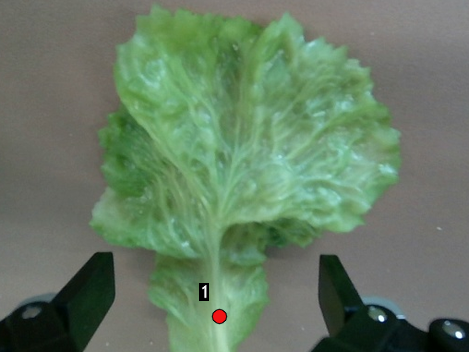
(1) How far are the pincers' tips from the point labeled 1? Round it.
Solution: approx 1 inch
